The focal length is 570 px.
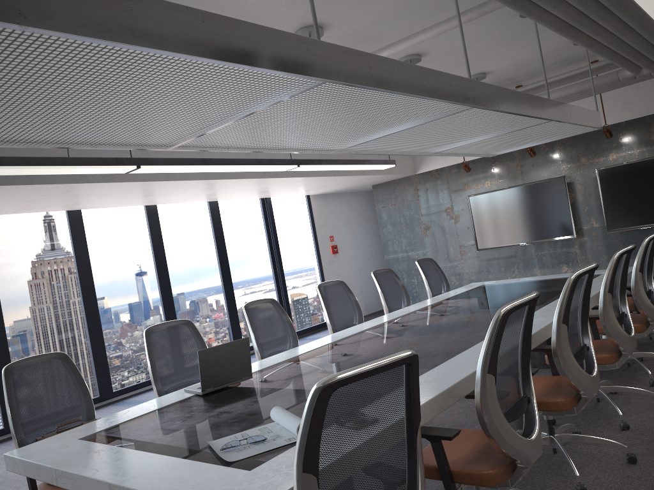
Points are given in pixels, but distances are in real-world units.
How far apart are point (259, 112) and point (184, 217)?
586 cm

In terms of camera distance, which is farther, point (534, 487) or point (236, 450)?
point (534, 487)

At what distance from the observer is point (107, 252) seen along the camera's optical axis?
7.68 metres

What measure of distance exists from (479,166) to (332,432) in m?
8.40

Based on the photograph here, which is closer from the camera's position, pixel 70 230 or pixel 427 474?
pixel 427 474

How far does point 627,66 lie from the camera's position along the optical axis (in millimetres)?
5817

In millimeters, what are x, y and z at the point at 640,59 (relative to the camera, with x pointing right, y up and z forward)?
(3103, 1844, 5611)

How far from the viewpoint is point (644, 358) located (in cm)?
519

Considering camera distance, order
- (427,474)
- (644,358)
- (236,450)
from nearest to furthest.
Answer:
(236,450) → (427,474) → (644,358)

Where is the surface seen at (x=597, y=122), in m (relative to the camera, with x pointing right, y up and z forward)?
(3.01, 1.37, 6.30)

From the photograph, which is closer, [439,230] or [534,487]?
[534,487]

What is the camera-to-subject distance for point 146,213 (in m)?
8.21

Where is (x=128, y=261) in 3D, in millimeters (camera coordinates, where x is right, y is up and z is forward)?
(-2767, -236, 7901)

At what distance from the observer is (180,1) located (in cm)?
389

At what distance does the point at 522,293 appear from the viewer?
5.45 meters

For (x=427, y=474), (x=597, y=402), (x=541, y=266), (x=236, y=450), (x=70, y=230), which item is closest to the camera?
(x=236, y=450)

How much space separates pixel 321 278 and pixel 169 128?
7788 mm

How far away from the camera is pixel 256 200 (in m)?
9.89

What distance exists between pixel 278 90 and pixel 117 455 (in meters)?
1.87

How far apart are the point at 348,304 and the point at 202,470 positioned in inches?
146

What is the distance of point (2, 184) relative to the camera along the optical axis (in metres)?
4.95

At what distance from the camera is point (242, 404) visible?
3082 millimetres

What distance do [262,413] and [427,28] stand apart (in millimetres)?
3513
